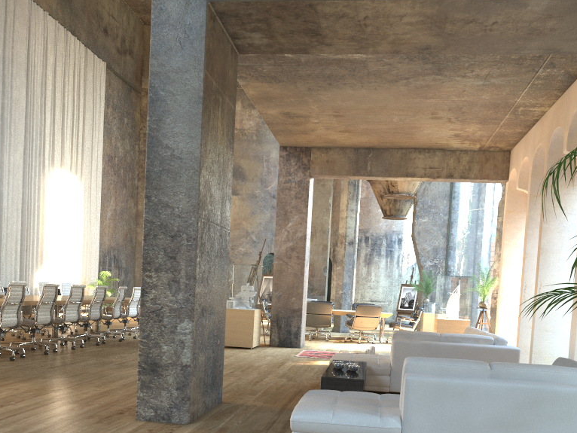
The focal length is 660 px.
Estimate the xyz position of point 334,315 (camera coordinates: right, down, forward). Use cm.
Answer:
(133, 282, 1874)

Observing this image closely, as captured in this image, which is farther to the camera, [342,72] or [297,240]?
[297,240]

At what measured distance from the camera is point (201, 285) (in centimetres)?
533

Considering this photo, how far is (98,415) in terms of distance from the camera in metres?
5.20

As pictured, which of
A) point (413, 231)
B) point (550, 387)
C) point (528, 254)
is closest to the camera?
point (550, 387)

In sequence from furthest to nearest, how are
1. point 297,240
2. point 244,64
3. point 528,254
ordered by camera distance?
point 297,240 > point 528,254 > point 244,64

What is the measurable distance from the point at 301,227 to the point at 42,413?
8.18 meters

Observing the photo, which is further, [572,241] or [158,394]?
[572,241]

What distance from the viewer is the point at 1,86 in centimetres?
1773

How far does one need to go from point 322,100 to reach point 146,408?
6016mm

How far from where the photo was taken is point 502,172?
41.0ft

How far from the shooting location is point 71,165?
2153cm

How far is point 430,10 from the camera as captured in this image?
5.37 metres

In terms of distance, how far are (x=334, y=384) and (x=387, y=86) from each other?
4.86 meters

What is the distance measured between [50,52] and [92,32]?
3507 mm

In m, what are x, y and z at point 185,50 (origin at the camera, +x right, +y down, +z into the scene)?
(-0.79, -1.25, 5.37)

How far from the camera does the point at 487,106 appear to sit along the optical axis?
9844mm

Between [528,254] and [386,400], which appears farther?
[528,254]

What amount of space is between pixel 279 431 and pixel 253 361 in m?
4.99

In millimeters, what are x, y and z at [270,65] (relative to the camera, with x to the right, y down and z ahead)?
(-221, -1818, 8604)

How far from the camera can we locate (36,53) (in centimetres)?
1947

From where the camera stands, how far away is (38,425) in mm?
4718

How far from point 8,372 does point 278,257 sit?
636cm
